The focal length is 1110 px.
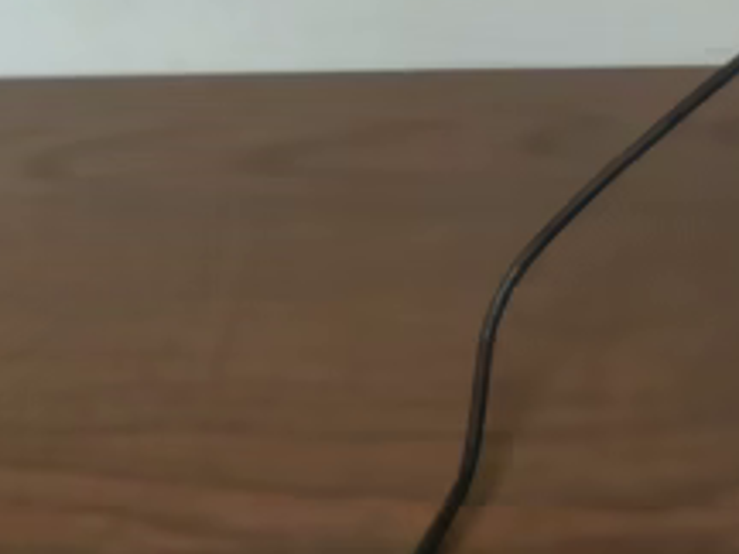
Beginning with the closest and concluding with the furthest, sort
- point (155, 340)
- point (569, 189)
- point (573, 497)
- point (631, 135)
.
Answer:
point (573, 497), point (155, 340), point (569, 189), point (631, 135)

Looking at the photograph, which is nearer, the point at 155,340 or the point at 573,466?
the point at 573,466

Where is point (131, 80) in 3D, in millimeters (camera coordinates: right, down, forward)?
(-130, -110, 633)

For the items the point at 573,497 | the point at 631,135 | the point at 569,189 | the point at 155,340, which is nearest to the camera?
the point at 573,497

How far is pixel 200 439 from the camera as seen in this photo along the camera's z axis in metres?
0.374

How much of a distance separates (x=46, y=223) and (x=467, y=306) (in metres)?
0.199

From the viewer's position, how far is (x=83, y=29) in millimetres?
626

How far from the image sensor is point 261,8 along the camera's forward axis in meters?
0.607

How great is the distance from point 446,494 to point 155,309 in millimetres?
154

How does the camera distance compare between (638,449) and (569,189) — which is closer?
(638,449)

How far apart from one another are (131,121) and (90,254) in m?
0.131

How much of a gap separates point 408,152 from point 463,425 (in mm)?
202

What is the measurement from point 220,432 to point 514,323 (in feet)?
0.372

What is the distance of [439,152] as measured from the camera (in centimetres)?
53.2

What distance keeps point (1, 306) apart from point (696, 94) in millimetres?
332

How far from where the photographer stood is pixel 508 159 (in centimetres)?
51.9

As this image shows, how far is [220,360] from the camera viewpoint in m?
0.408

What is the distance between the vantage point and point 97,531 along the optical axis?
343 millimetres

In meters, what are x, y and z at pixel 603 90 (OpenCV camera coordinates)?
(0.124, -0.098, 0.574)

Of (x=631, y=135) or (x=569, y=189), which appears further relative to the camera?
(x=631, y=135)

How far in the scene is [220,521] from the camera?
13.44 inches

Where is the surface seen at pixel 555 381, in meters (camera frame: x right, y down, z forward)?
(0.065, 0.036, 0.379)

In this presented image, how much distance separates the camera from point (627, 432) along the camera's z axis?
1.157 feet
